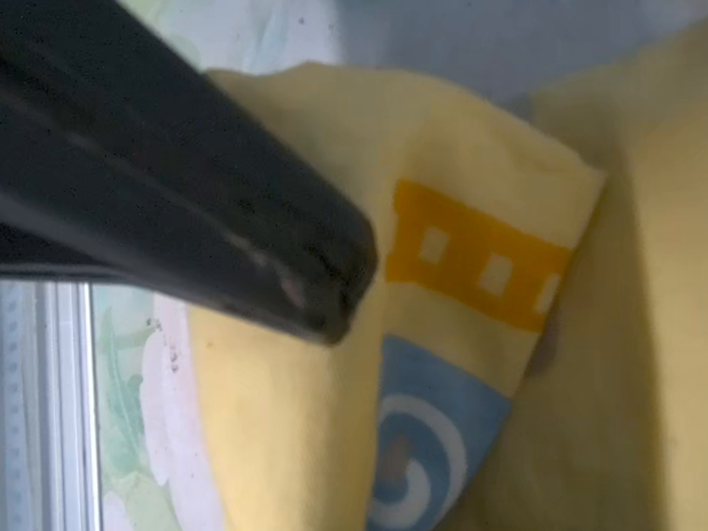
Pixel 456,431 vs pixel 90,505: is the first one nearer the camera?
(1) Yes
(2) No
1
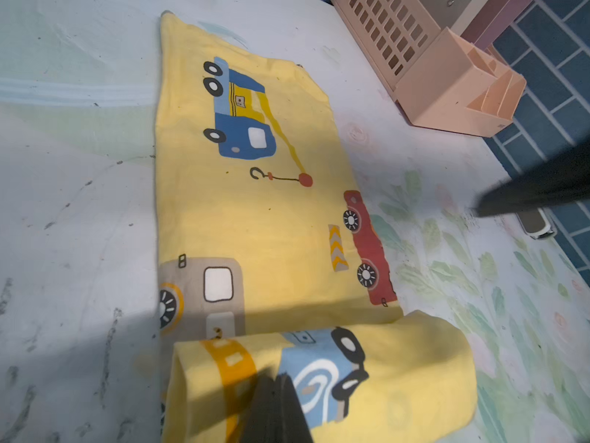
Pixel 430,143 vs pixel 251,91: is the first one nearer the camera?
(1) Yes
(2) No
2
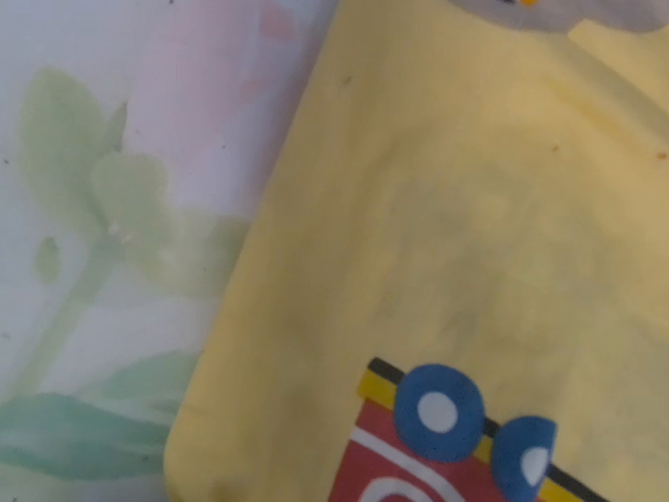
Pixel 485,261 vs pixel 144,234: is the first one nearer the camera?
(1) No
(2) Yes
1
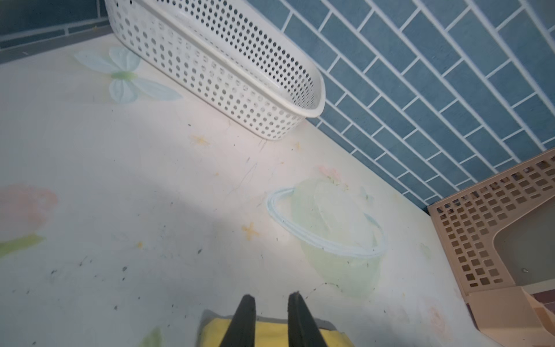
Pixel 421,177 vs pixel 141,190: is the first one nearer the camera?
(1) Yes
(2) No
2
